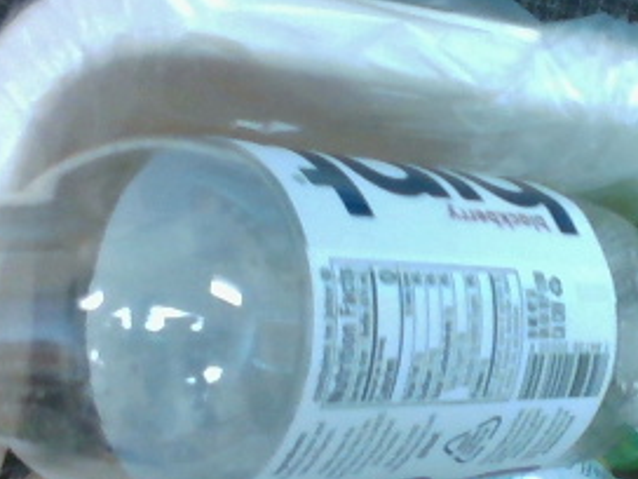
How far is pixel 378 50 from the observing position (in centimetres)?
30.9

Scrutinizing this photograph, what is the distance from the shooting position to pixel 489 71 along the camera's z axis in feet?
1.025

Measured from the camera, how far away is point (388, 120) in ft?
1.069

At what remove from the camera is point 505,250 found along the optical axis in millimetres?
295

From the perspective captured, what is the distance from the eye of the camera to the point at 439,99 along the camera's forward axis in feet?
1.046
